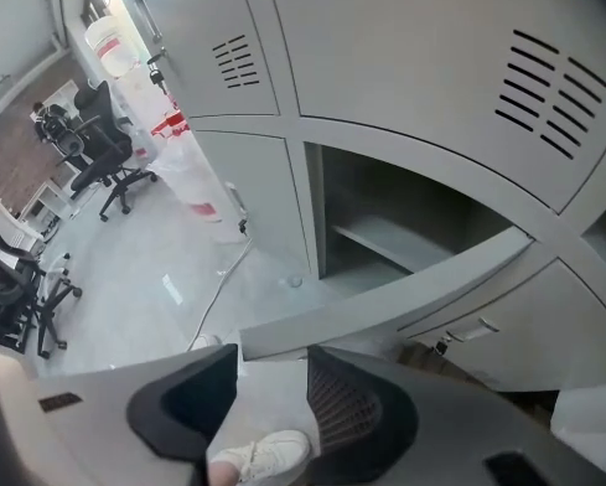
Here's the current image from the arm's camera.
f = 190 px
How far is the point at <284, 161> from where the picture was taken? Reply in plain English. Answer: Around 275 millimetres.
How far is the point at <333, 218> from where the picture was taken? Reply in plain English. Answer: Around 428 millimetres.
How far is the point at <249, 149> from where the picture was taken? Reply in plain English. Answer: Around 301 millimetres.
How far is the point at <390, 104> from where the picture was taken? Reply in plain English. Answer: Around 135 millimetres.
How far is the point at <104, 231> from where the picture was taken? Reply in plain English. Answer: Around 1080 millimetres.
